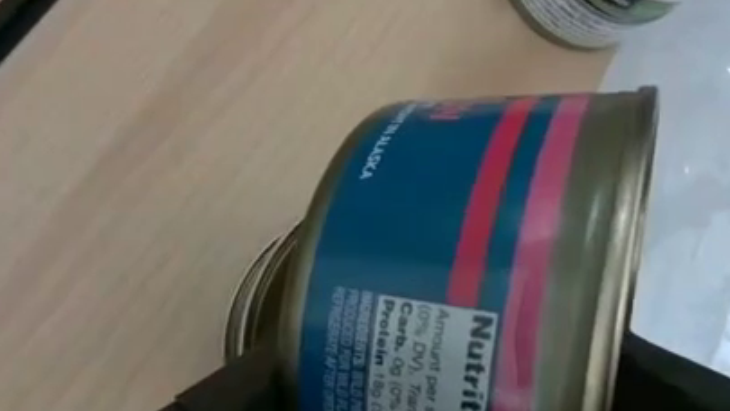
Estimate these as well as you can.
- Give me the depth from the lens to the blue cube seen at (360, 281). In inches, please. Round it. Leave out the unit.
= no blue cube in view
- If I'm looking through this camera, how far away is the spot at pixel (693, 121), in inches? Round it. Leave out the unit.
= 15
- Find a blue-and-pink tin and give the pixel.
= (478, 301)
